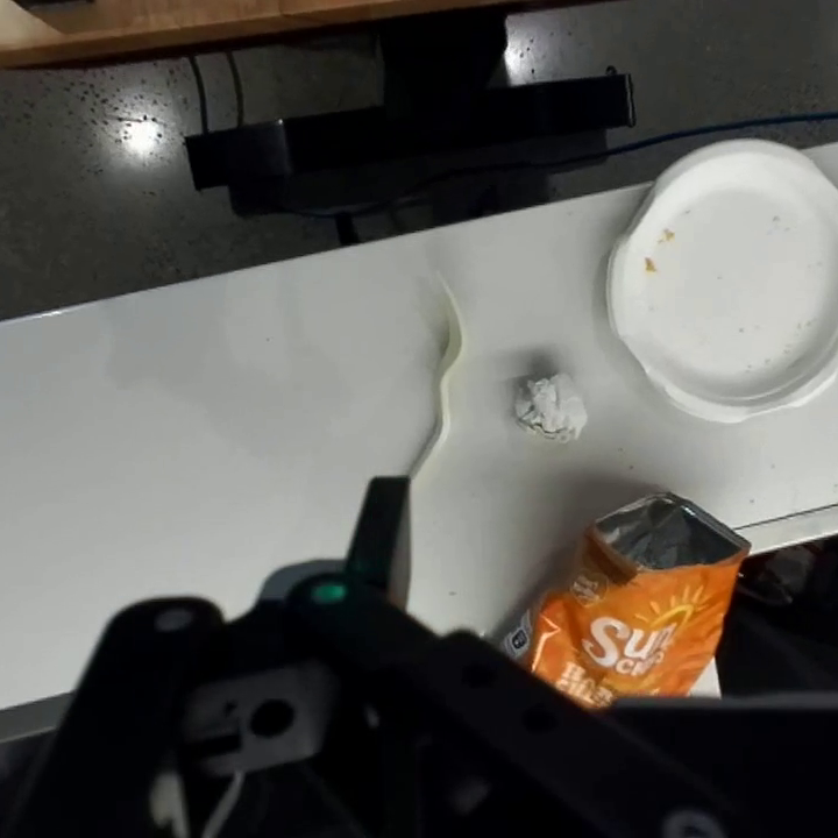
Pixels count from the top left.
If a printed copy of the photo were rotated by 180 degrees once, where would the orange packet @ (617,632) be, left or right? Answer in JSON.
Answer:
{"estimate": "left"}
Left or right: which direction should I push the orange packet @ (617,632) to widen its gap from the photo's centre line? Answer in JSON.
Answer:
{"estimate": "right"}
